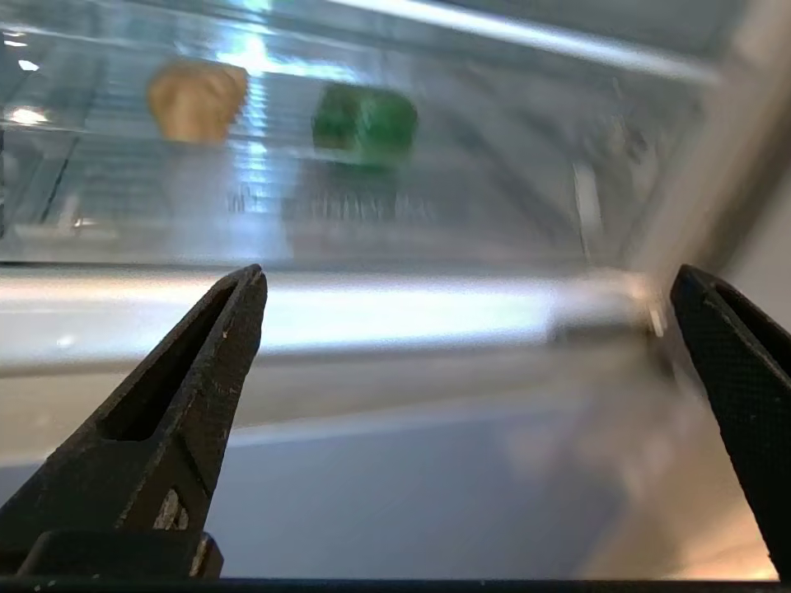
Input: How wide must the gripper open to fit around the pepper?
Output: Somewhere near 5.7 cm.
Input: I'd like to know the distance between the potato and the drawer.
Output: Just about 7.5 cm.
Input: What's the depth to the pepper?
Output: Depth: 29.6 cm.
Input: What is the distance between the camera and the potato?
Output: 26.1 cm.
